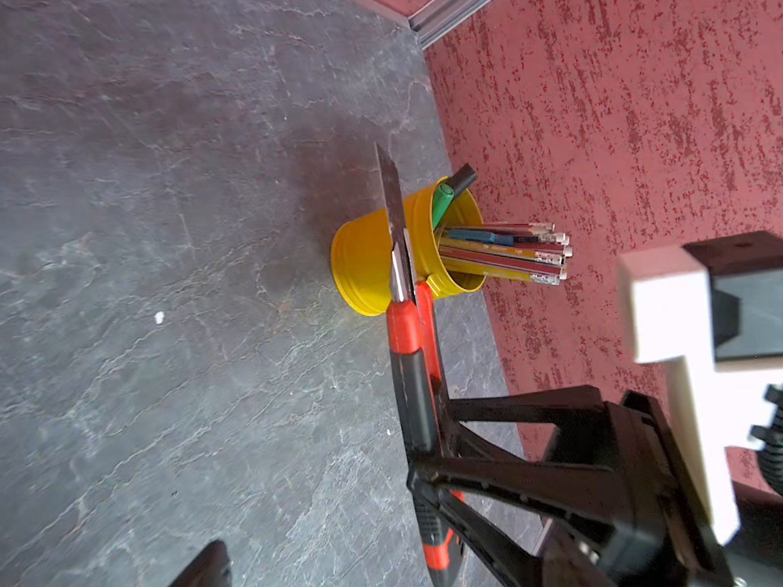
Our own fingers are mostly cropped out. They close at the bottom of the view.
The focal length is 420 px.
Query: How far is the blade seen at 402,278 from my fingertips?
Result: approx. 0.092 metres
